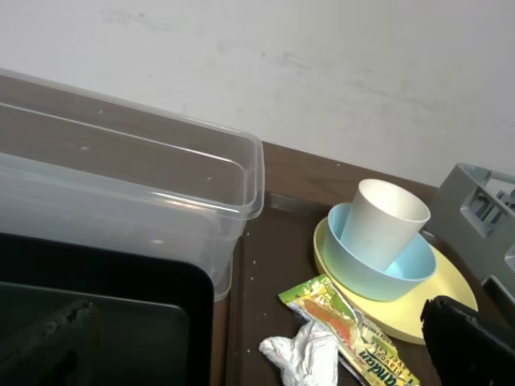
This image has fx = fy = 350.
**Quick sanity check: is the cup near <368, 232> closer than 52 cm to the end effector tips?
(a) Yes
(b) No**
a

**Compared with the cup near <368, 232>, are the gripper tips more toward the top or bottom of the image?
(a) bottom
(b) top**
a

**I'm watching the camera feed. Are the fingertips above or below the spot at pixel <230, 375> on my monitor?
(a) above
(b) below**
a

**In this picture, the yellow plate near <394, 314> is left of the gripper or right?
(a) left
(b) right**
b

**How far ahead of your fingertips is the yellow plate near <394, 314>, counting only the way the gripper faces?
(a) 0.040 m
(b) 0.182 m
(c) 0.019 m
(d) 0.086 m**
b

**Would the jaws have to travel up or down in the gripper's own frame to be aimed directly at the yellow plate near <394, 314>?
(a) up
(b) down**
b

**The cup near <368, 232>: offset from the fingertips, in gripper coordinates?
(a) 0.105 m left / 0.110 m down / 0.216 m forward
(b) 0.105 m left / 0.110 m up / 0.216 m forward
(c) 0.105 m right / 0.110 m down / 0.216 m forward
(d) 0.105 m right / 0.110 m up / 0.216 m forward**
c

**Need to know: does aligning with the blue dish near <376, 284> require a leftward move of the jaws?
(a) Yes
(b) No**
b

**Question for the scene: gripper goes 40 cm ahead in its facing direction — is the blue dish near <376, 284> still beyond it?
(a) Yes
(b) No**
b

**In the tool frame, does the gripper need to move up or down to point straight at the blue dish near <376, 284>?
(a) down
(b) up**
a

